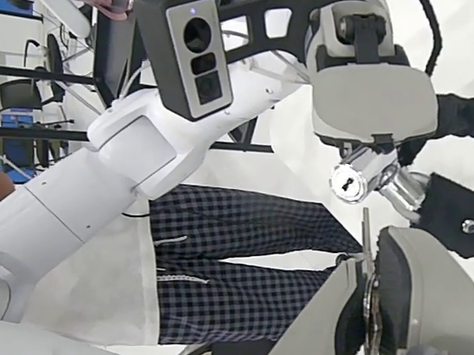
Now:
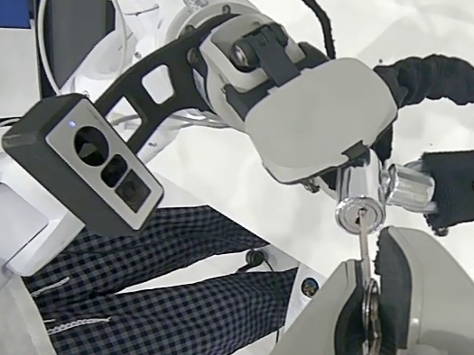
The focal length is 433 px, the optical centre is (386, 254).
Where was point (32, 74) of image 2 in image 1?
hidden
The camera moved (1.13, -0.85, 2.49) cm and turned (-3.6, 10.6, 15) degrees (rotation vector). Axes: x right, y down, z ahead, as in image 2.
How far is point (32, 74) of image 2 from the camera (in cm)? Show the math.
Match in image 1: hidden, so can't triangulate
Estimated depth ≈ 194.5 cm
